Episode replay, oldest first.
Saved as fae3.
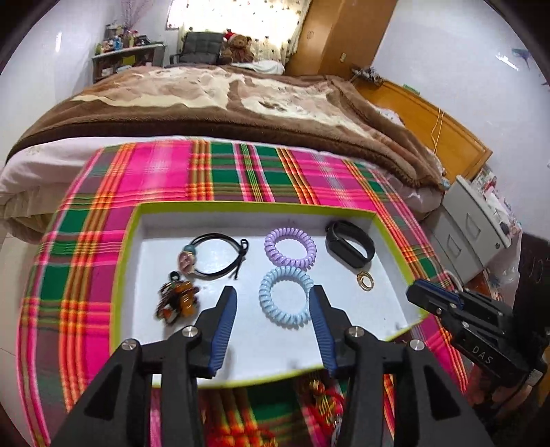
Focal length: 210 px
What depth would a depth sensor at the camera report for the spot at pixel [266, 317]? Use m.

0.166 metres

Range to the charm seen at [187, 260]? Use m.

0.167 metres

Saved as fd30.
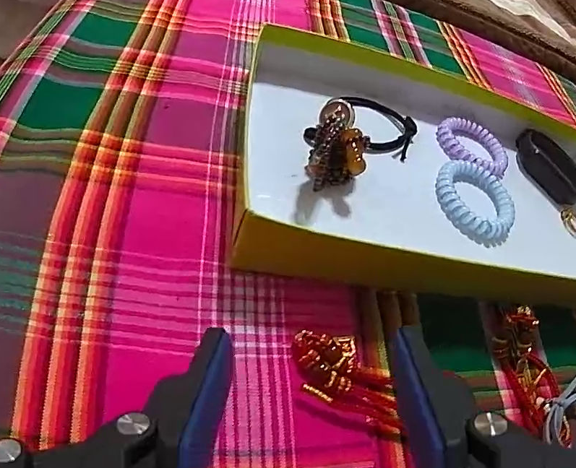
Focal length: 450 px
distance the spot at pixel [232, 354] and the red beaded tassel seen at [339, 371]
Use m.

0.058 metres

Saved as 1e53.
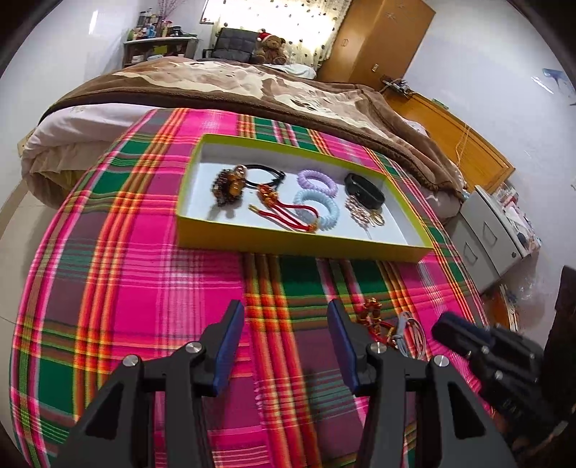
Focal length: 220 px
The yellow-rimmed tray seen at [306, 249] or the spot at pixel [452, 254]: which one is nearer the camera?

the yellow-rimmed tray seen at [306, 249]

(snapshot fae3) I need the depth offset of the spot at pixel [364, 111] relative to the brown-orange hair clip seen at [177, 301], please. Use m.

0.909 metres

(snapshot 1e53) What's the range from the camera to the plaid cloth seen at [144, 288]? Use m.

0.134 metres

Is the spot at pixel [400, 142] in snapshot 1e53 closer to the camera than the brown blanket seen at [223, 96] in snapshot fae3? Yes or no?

no

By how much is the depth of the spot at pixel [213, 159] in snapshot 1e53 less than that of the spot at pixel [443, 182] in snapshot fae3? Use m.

0.484 metres

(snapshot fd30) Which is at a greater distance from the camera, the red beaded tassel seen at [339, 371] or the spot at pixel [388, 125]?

the spot at pixel [388, 125]

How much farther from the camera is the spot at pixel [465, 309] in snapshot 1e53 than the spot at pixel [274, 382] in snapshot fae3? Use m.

0.099 metres

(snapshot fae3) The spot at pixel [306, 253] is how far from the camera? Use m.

0.220 metres

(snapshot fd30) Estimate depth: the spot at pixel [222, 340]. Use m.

0.113 metres

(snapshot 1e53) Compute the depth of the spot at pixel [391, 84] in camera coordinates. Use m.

1.419 metres

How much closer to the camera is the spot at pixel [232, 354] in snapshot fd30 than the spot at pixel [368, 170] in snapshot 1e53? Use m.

0.191 metres

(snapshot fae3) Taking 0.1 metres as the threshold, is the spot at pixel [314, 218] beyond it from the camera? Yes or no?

yes

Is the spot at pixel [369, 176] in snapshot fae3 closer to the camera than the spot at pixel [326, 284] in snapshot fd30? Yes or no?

no

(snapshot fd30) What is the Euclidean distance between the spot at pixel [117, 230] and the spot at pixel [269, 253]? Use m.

0.062 metres

